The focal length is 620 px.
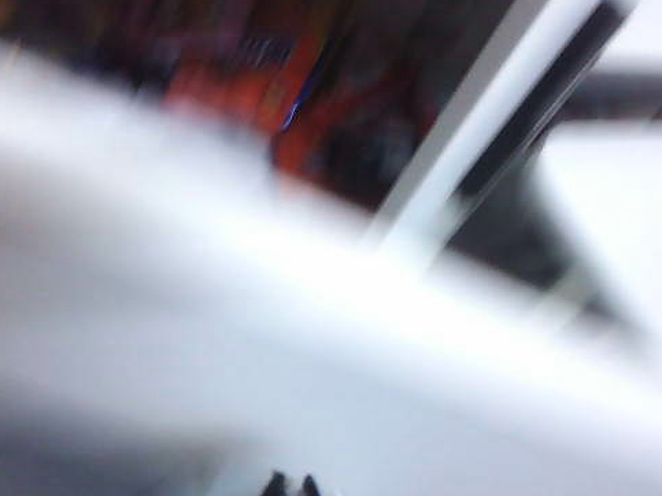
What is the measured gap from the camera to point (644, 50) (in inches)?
14.24

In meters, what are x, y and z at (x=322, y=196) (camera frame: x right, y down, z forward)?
(-0.008, -0.050, 0.600)

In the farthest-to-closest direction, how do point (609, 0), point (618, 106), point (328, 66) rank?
point (328, 66), point (618, 106), point (609, 0)

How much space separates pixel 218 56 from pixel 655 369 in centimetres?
47.6

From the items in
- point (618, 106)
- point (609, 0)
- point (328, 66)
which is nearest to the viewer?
point (609, 0)

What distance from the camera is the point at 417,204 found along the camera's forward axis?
1.303 feet

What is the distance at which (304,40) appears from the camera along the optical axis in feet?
1.992

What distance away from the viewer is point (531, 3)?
0.951ft

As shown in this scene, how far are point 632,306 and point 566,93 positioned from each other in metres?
0.124

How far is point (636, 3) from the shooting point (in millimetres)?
320

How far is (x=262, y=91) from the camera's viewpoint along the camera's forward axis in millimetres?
592

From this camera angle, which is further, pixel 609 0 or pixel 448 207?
pixel 448 207

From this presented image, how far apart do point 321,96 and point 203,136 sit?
12.2 cm

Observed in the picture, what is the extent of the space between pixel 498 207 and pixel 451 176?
0.116 feet

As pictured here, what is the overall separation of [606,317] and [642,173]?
0.380 ft

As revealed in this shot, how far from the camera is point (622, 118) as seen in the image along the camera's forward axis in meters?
0.406

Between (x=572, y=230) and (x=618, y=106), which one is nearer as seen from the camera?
(x=572, y=230)

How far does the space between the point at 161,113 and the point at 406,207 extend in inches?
12.39

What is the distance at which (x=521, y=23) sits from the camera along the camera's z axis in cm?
29.7

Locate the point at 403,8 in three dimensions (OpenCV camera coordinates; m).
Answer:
(0.078, -0.258, 0.670)

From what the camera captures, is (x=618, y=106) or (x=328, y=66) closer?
(x=618, y=106)

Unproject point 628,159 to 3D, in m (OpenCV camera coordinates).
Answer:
(0.181, -0.054, 0.376)

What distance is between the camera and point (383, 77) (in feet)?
2.100
